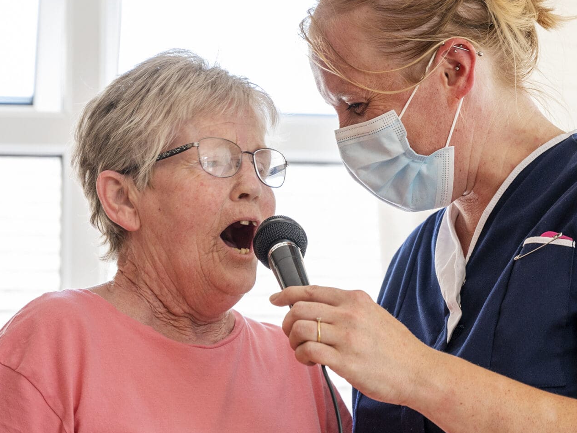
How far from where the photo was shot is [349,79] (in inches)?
56.1

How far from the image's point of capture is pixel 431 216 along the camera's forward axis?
1653 millimetres

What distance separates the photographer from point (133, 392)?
141 centimetres

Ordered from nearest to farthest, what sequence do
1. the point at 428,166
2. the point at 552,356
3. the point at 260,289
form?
the point at 552,356 → the point at 428,166 → the point at 260,289

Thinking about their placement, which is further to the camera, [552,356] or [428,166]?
[428,166]

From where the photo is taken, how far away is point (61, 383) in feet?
4.42

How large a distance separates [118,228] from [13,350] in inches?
13.3

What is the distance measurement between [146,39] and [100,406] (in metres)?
1.76

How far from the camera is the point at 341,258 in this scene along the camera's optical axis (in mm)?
2816

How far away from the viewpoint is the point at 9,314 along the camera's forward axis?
8.98 feet

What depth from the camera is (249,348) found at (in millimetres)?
1636

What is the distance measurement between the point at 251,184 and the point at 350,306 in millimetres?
484

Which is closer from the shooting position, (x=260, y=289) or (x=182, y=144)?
(x=182, y=144)

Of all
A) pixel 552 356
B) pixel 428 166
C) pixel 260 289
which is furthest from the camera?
pixel 260 289

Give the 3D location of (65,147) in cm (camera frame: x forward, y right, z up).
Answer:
(272, -61, 19)

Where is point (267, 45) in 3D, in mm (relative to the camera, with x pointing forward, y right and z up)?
(2960, -61, 512)

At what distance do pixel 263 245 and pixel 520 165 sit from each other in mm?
383

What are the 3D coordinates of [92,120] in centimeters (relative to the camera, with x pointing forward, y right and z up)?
(164, -32, 16)

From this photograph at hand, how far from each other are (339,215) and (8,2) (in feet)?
3.78

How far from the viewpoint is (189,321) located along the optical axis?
1570 millimetres

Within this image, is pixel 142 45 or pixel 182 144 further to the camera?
pixel 142 45

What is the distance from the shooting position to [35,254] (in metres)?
2.75

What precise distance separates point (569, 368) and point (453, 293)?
251 millimetres
